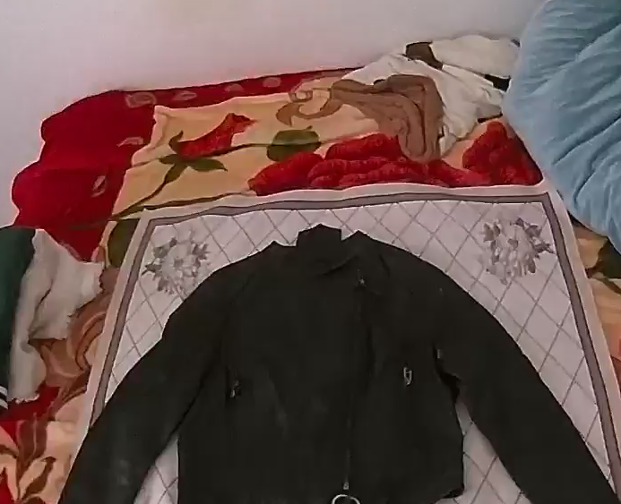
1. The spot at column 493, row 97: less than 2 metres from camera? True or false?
true
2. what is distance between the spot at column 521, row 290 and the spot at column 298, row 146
0.62 metres
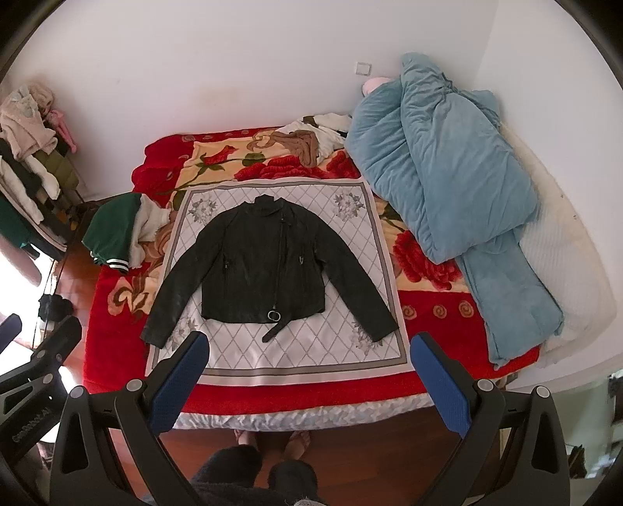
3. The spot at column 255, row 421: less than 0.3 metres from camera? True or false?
false
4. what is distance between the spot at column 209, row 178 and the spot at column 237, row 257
0.51 metres
